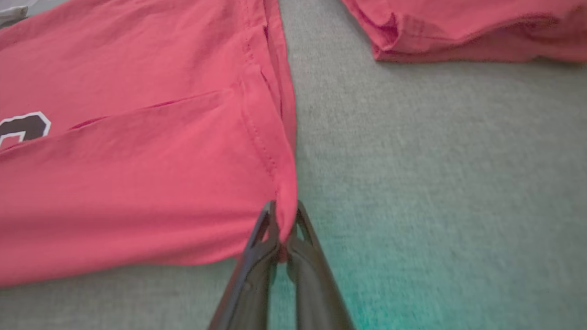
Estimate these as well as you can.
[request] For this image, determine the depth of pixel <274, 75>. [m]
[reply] 0.147 m.
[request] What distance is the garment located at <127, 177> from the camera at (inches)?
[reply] 4.8 in.
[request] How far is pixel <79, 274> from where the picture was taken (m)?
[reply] 0.104 m.
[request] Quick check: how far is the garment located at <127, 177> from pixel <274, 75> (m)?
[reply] 0.094 m.
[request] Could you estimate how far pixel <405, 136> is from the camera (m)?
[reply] 0.133 m.
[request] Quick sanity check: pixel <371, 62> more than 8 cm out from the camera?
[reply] Yes.
